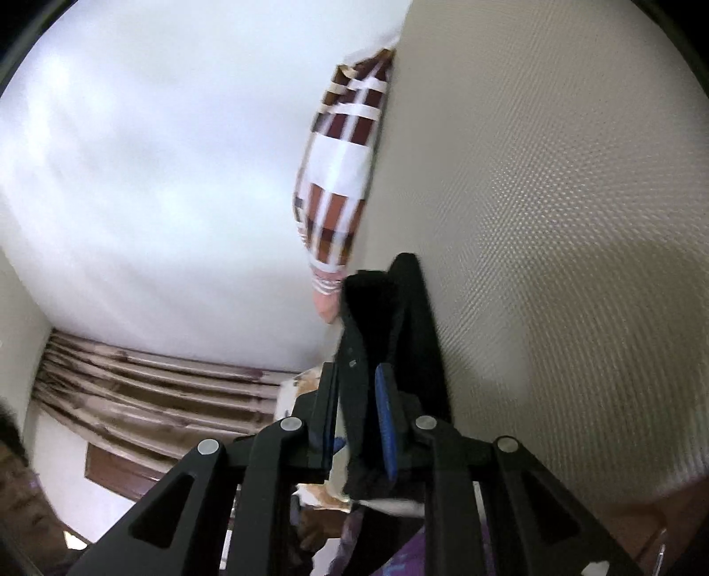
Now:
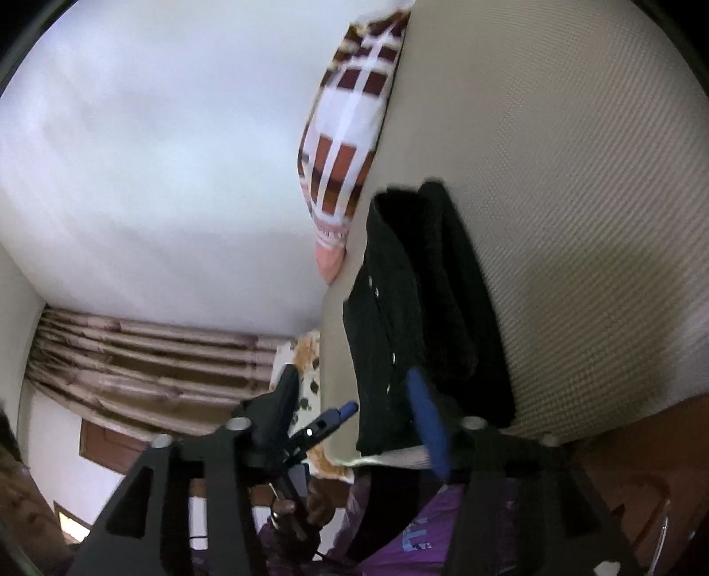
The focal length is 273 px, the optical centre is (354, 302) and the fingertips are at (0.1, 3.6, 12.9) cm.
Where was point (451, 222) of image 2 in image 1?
[414, 311]
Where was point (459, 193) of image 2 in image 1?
[430, 263]
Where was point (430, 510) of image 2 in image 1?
[409, 547]
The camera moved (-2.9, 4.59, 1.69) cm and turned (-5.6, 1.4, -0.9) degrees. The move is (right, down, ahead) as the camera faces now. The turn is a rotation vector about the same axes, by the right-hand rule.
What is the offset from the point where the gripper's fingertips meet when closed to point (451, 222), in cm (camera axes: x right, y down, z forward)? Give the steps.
Match in image 1: (414, 311)
Lens distortion: too large to triangulate
Depth by eye ≈ 19.9 cm
Right of the camera ≈ 7.6 cm
Down from the camera ≈ -6.3 cm
From the fingertips = (right, down, depth) - fingertips = (7.6, -6.3, 19.9) - (0.1, 3.6, 12.9) = (7.5, -9.9, 7.0) cm
If I closed now, would that point be between the fingertips? no
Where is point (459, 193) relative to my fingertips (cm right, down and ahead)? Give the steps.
Match in image 1: (430, 263)
Lens distortion: too large to triangulate
Depth by eye ≈ 21.0 cm
Right of the camera ≈ 9.0 cm
Down from the camera ≈ -9.4 cm
From the fingertips = (right, down, depth) - fingertips = (9.0, -9.4, 21.0) - (0.1, 3.6, 12.9) = (8.9, -13.0, 8.1) cm
If I closed now, would that point be between the fingertips? no
